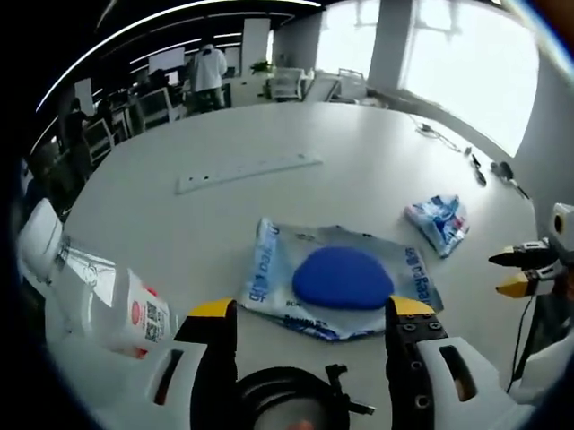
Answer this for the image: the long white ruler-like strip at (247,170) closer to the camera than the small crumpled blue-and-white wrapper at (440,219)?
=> No
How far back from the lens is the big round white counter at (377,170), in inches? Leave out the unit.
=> 15.2
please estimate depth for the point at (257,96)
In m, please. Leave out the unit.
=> 2.516
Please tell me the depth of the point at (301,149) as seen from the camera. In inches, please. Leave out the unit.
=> 16.6
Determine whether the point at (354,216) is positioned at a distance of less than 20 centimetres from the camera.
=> No
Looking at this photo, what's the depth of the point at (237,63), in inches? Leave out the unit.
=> 137.6
